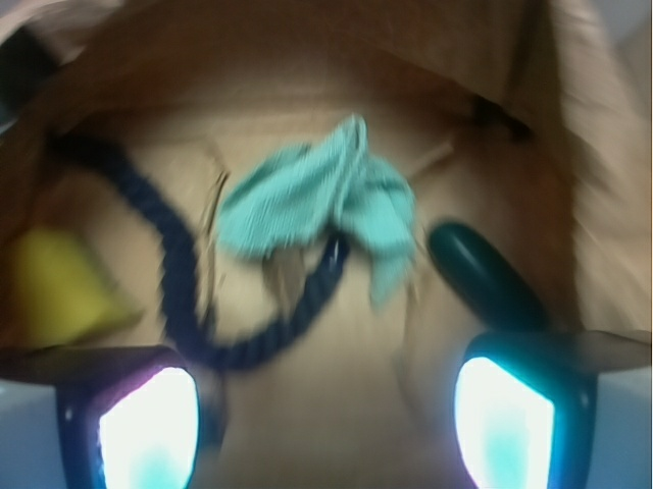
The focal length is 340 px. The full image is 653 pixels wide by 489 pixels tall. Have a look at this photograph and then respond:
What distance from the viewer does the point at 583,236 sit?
3.48 inches

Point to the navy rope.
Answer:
(172, 284)

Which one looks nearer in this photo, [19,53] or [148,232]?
[19,53]

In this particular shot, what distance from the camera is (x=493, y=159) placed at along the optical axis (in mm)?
181

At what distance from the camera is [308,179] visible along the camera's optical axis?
0.146 meters

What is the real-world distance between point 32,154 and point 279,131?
0.426ft

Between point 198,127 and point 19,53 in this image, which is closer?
point 19,53

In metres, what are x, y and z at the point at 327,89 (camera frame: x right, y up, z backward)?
(0.009, 0.090, -0.186)

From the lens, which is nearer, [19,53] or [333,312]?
[19,53]

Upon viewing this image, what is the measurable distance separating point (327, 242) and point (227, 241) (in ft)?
0.173

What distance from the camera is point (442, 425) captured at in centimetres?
16.7

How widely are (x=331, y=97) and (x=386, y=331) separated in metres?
0.133

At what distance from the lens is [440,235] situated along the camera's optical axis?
0.561ft

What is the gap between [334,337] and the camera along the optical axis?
0.173 metres

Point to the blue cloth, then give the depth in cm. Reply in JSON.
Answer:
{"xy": [321, 200], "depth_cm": 14.9}

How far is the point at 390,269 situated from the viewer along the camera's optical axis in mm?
164

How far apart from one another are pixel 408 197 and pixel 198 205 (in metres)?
0.111

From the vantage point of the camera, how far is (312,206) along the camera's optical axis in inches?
5.98

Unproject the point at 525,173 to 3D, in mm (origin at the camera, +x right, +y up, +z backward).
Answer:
(116, 41, -175)
